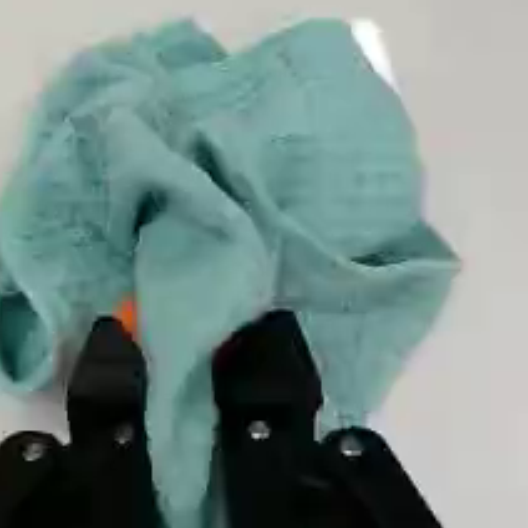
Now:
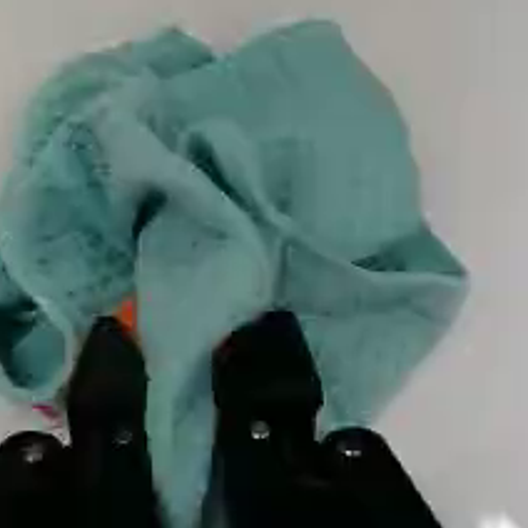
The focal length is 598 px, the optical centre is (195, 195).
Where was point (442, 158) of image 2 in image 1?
out of view
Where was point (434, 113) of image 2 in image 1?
out of view
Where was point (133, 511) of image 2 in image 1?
on the gripper
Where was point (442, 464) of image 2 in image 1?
out of view
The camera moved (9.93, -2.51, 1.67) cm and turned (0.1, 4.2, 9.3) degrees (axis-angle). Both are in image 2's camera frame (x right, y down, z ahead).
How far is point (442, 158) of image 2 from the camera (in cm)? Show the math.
In image 1: out of view, so can't triangulate
Depth by eye ≈ 24.4 cm
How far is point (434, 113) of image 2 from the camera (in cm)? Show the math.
In image 1: out of view, so can't triangulate
Depth by eye ≈ 25.3 cm
